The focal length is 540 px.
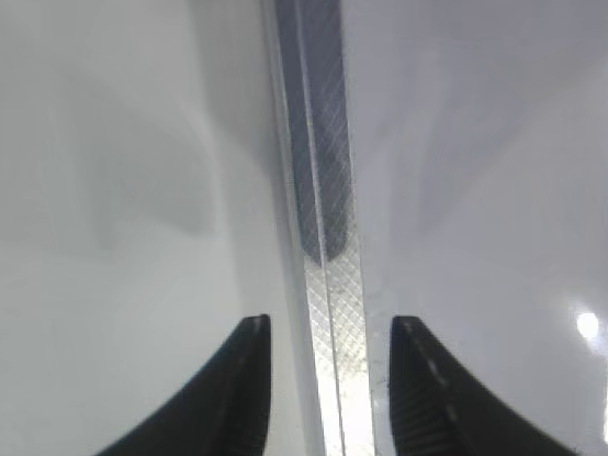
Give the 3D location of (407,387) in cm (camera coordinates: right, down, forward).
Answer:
(1.9, 2.9, 10.1)

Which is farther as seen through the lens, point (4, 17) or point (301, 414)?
point (301, 414)

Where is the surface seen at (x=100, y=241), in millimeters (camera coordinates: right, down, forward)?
(-52, 3, 141)

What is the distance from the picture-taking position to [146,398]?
15.9 centimetres

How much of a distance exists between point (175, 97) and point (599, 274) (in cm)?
14.4

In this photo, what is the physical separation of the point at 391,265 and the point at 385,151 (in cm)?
3.4

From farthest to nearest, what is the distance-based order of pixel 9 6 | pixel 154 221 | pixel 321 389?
pixel 321 389 → pixel 154 221 → pixel 9 6

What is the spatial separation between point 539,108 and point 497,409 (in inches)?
3.97

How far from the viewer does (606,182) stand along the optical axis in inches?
6.51

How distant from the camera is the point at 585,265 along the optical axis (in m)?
0.17

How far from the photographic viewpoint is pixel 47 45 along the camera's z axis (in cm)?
12.3

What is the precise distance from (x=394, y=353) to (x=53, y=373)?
9.6cm

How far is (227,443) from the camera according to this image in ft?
0.24

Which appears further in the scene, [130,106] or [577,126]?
[577,126]

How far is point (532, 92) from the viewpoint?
5.88 inches

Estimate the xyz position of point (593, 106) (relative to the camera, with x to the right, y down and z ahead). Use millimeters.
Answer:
(84, -36, 155)

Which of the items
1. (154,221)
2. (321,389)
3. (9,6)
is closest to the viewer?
(9,6)

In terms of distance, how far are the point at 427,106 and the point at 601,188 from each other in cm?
6.6

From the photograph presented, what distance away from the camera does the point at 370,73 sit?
0.14 meters

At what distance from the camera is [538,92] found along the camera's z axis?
0.492 feet

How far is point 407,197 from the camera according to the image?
15.2 cm

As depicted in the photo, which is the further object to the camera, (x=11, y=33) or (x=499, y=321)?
(x=499, y=321)

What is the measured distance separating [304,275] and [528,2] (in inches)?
3.73
